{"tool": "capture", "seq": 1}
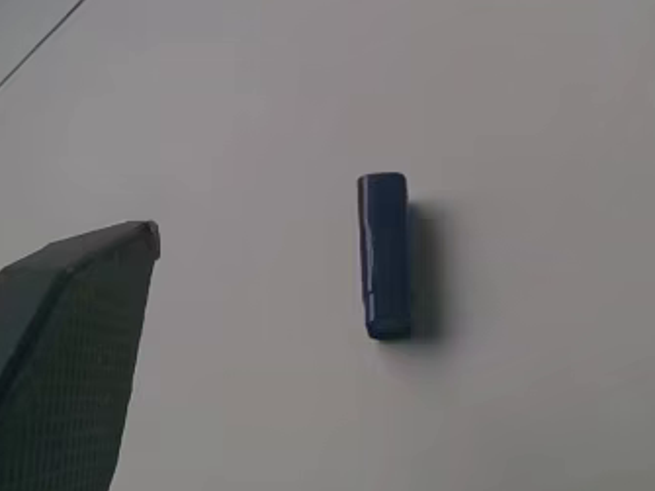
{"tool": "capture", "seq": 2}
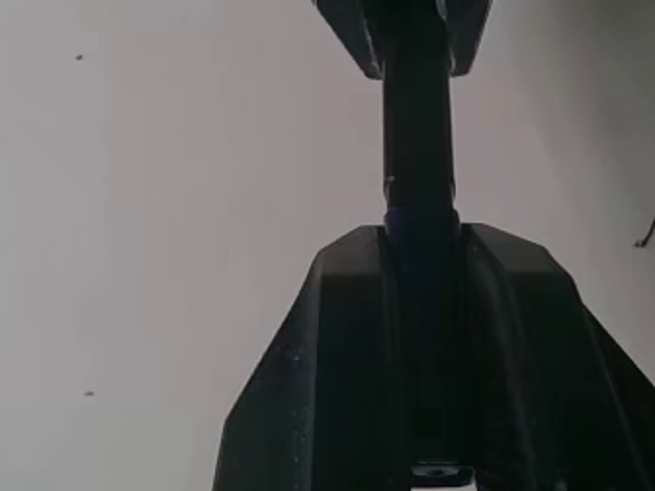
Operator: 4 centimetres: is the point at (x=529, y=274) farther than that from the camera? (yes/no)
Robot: Yes.
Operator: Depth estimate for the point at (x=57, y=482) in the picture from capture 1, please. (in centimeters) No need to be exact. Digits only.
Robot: 7
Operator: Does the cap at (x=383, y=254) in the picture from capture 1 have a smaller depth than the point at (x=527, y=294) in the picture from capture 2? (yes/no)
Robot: No.
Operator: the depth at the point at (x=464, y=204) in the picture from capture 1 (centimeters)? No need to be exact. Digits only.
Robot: 16
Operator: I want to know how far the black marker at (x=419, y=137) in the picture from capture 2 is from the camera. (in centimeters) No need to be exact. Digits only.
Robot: 10
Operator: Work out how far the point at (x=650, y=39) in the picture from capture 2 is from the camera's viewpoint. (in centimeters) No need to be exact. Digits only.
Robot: 12
